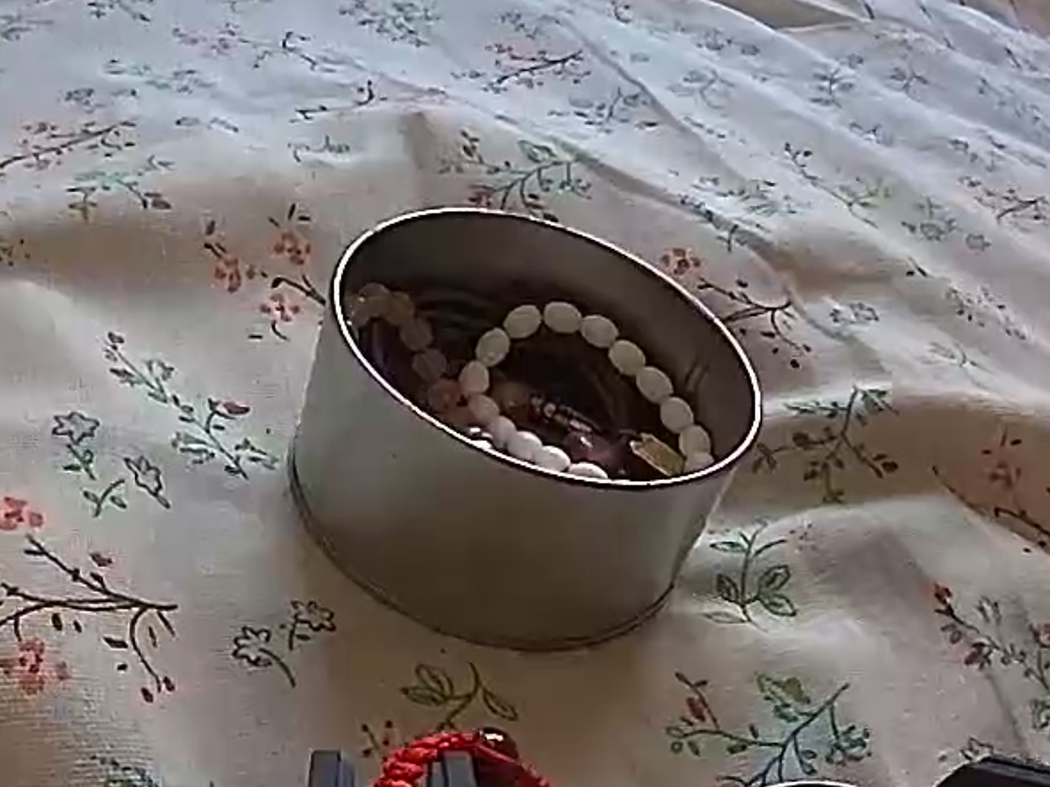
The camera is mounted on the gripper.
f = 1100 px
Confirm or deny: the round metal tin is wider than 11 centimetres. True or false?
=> False
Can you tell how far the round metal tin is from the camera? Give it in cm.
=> 21.2 centimetres
